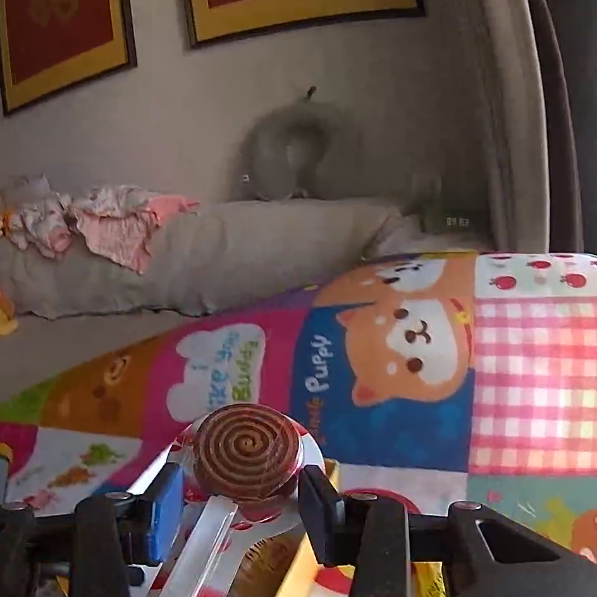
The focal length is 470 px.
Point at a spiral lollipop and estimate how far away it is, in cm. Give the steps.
Location: (245, 445)
Edges: (194, 453), (298, 453)
Size in pixels = 298 - 194 = 104 px
Physical size ≈ 3.1 cm
Depth = focal length * physical size / size in pixels = 470 * 3.1 / 104 = 14.0 cm
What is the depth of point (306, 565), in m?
0.324
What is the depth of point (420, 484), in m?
0.441
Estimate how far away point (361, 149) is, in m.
1.101
